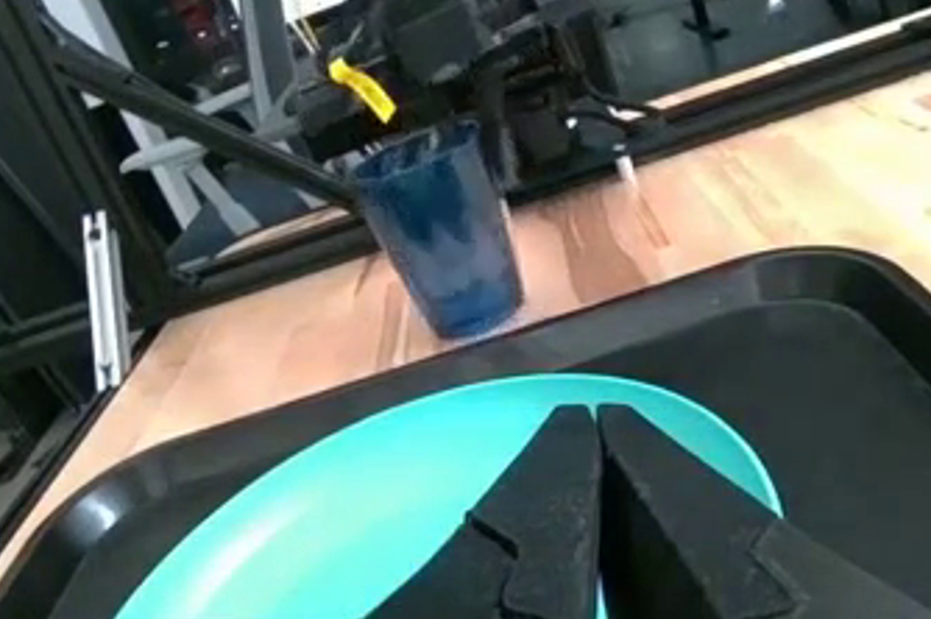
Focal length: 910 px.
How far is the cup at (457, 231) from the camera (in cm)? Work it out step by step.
Real span ≈ 7.2 cm
Edges: (390, 255), (505, 214)
Span in the image = √((505 − 390)² + (255 − 214)²) = 122 px
Distance from the camera = focal length × real span ÷ span in the image = 910 × 7.2 ÷ 122 = 53.7 cm
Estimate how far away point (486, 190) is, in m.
0.521
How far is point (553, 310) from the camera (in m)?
0.548
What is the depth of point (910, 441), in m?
0.345
